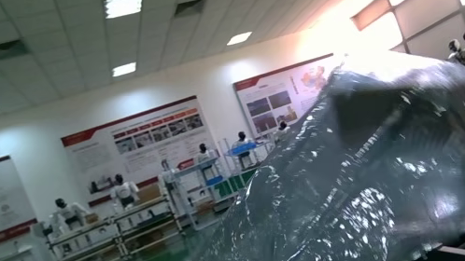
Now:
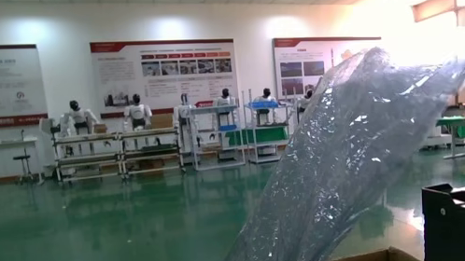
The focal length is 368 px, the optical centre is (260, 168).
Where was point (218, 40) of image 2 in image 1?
[182, 100]
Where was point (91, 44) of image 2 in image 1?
[63, 139]
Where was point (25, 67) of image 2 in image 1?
[4, 180]
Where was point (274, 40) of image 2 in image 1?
[234, 85]
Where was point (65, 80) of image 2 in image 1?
[46, 181]
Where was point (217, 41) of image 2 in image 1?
[181, 101]
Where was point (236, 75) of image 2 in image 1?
[208, 128]
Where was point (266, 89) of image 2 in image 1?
[241, 133]
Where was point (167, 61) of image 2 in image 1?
[139, 134]
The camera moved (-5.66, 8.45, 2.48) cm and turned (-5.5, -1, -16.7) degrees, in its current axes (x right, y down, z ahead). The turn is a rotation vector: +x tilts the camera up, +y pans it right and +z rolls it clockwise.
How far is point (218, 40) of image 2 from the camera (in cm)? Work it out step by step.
Match in image 1: (182, 100)
Lens distortion: small
Without the rotation = (182, 100) rotated by (5.5, 1, 16.7) degrees = (215, 44)
Shift in y = 44 - 40 = 4 px, too small to triangulate
Depth ~ 739.8 cm
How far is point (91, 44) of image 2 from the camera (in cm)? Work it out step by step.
Match in image 1: (63, 139)
Lens distortion: small
Without the rotation = (63, 139) rotated by (5.5, 1, 16.7) degrees = (89, 49)
Shift in y = 49 - 44 = 5 px, too small to triangulate
Depth ~ 674.8 cm
